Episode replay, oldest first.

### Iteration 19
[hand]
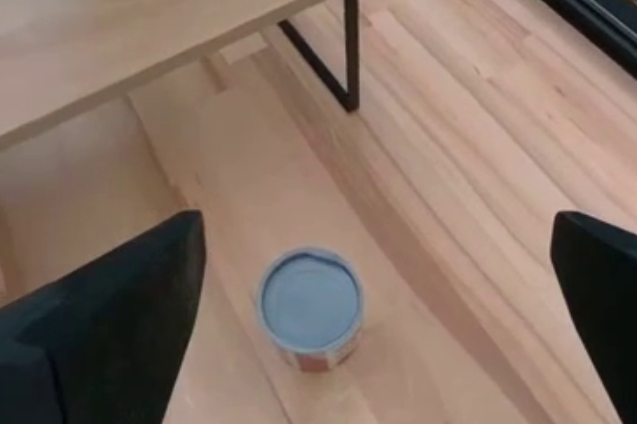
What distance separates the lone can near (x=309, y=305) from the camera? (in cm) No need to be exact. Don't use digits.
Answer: thirty-four centimetres

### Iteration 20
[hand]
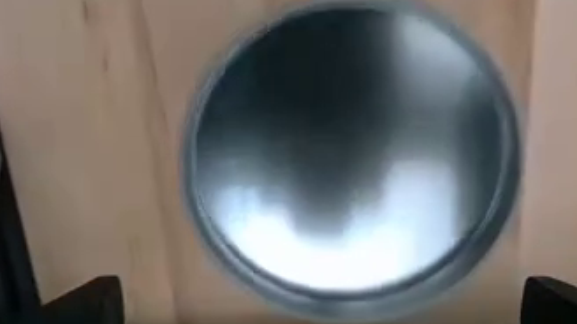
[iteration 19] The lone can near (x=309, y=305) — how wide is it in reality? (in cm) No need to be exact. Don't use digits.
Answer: six centimetres
